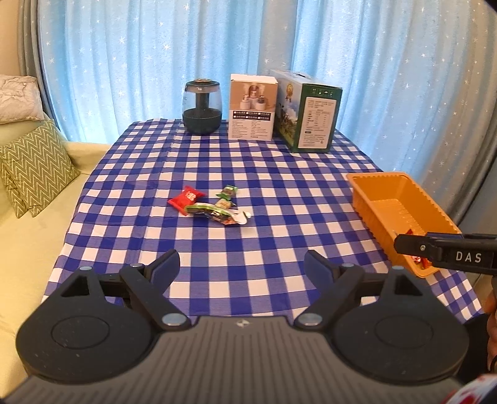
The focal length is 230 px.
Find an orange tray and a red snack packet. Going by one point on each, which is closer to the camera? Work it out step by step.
Orange tray: at (392, 205), depth ~ 48.6 cm
Red snack packet: at (189, 197), depth ~ 43.3 cm
Depths: 43.3 < 48.6
Answer: red snack packet
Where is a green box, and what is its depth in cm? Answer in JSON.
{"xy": [307, 105], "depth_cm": 56.0}
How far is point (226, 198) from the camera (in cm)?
45.4
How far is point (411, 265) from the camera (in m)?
0.274
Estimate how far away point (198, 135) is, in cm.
69.6
